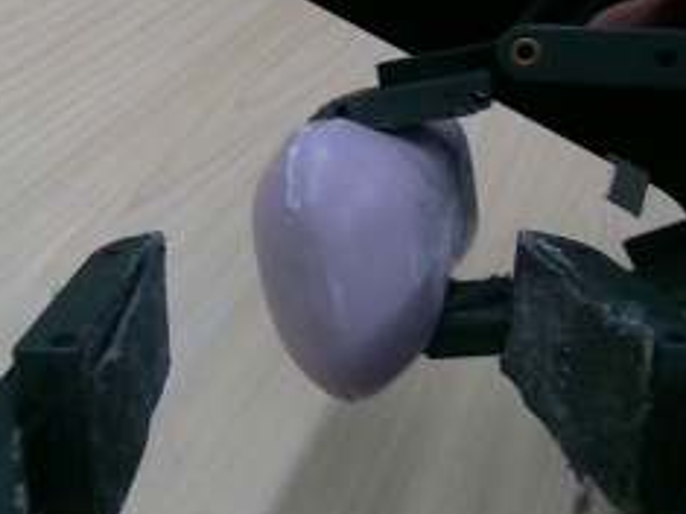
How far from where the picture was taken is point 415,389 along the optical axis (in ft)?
0.854

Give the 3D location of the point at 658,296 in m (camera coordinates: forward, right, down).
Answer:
(0.082, 0.039, 0.005)

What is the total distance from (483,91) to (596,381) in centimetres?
6.2

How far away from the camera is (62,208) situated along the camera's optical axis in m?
0.259

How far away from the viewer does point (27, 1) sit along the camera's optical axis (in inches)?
13.18

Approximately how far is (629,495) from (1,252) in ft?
0.763

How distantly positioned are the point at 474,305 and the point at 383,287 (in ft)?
0.099

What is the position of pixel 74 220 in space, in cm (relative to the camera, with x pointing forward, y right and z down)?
(25.7, -11.3, -1.5)

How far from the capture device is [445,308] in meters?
0.137

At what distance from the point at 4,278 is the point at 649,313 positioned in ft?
0.736

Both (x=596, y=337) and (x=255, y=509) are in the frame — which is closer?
(x=596, y=337)

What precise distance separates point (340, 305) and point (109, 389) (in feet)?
0.153

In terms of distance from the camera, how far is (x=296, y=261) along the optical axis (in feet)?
0.350

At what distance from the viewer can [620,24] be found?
12.9cm

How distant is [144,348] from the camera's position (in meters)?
0.086

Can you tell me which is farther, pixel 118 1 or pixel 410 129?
pixel 118 1

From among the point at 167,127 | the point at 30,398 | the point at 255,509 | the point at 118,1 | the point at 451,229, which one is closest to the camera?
the point at 30,398

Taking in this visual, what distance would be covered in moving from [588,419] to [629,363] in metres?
0.012

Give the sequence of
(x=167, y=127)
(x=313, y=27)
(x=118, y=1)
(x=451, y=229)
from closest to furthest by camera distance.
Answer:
(x=451, y=229) → (x=167, y=127) → (x=118, y=1) → (x=313, y=27)

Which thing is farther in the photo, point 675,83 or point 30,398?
point 675,83

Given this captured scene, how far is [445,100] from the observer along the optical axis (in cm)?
12.4

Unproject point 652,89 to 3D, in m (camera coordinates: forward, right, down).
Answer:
(0.115, 0.054, -0.030)

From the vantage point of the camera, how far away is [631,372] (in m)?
0.076
